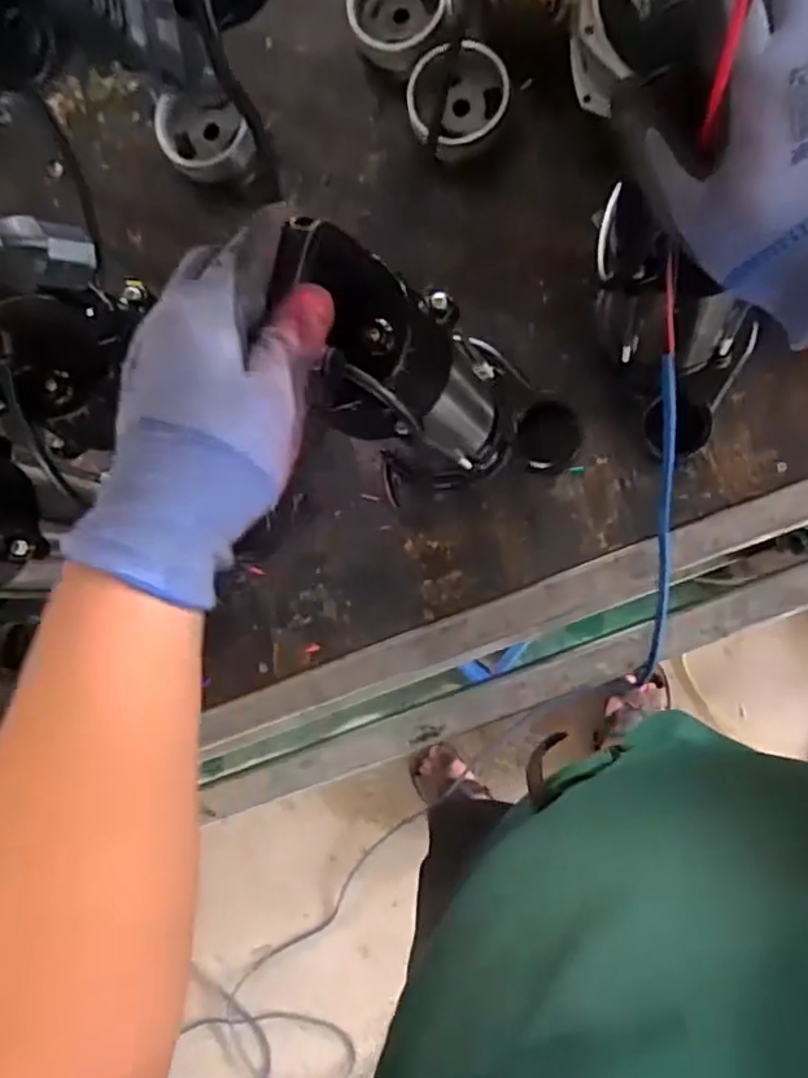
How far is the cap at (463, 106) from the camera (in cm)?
64.1
